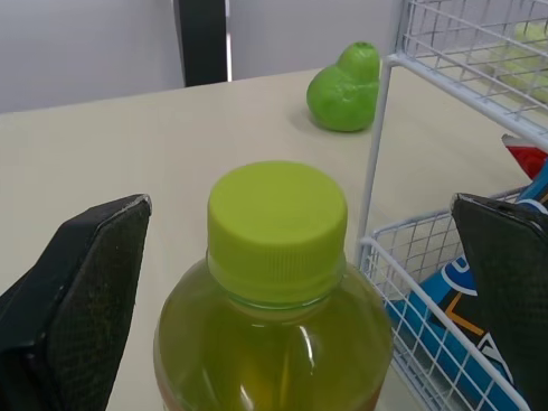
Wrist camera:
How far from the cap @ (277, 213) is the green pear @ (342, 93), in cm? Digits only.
35.6
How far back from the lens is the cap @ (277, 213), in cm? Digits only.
8.2
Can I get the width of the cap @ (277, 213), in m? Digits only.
0.027
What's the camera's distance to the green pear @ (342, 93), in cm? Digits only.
42.3
